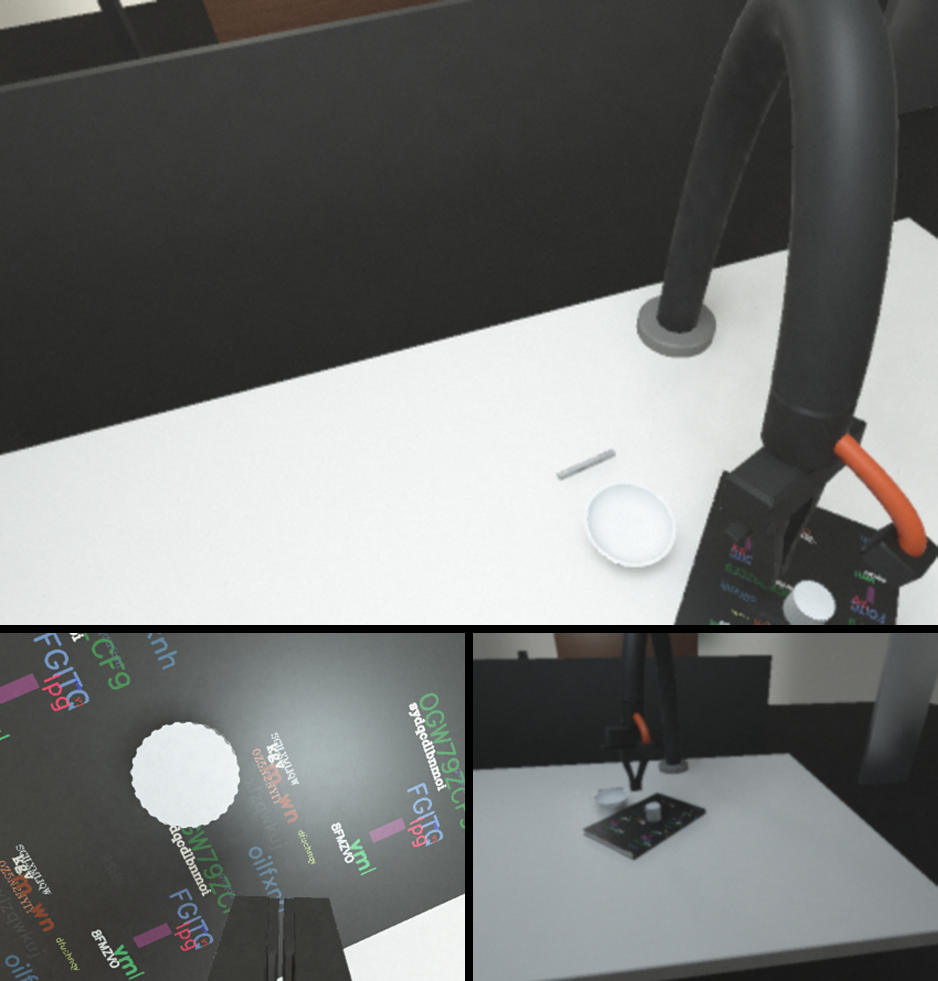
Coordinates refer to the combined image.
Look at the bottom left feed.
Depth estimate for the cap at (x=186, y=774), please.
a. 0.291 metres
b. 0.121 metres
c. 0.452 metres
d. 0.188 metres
b. 0.121 metres
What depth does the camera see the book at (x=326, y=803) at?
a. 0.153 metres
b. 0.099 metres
a. 0.153 metres
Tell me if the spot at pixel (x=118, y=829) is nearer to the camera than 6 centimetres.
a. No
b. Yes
a. No
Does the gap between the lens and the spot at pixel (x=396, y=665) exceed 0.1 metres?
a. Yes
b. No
a. Yes
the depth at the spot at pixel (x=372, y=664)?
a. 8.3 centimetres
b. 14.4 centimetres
b. 14.4 centimetres
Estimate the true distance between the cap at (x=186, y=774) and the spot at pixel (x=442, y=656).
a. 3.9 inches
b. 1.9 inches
a. 3.9 inches
